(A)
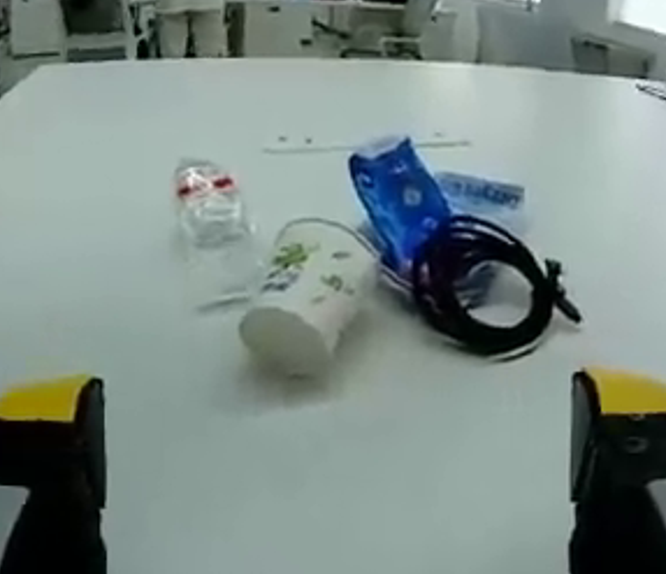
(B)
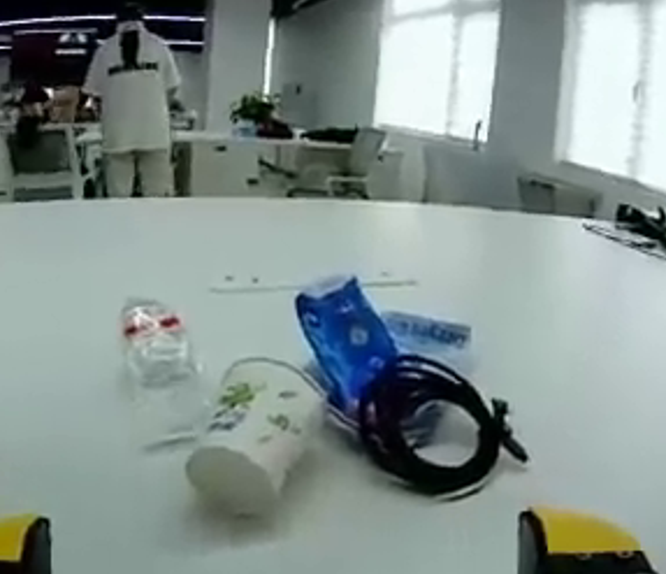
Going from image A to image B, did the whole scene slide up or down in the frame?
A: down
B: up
A
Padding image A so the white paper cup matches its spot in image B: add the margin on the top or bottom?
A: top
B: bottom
A
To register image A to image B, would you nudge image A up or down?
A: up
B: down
B
